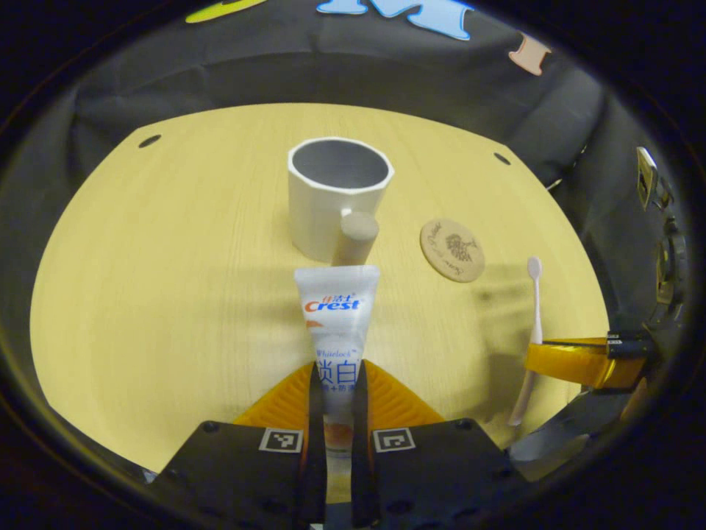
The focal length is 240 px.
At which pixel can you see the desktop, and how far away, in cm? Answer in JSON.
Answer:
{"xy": [162, 295], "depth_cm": 16.1}

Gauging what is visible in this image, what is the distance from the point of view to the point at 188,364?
13.3cm

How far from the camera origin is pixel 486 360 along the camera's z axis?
18.6 centimetres

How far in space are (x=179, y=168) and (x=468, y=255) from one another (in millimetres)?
403

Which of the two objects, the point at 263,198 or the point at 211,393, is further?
the point at 263,198

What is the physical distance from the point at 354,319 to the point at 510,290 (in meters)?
0.24

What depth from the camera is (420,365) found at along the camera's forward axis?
0.17m

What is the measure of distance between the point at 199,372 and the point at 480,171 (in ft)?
1.69

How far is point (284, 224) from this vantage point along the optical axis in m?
0.22

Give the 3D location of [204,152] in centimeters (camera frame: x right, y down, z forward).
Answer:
(-21.6, -19.2, 25.9)

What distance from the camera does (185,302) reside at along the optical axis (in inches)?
6.38

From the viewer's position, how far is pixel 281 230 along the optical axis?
0.21m

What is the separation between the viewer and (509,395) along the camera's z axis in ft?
0.56

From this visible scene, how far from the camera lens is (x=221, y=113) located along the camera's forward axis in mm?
334

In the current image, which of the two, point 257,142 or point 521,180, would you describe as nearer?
point 257,142

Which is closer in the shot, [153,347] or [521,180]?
[153,347]

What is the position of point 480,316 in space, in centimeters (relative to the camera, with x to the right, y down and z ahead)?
(13.1, 5.9, 21.0)

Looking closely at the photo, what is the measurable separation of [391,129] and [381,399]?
458 mm
